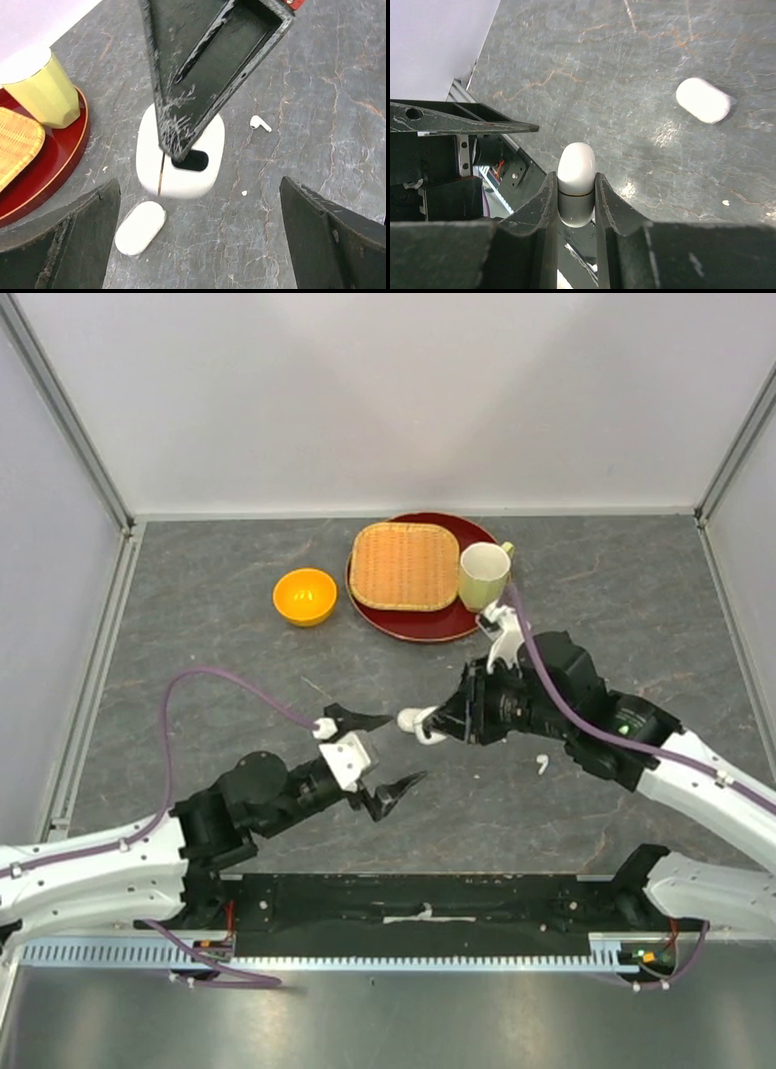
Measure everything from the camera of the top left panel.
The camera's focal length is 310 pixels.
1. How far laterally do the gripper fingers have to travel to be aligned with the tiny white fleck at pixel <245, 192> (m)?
Right 0.051 m
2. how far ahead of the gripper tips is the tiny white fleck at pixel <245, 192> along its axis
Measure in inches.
4.5 in
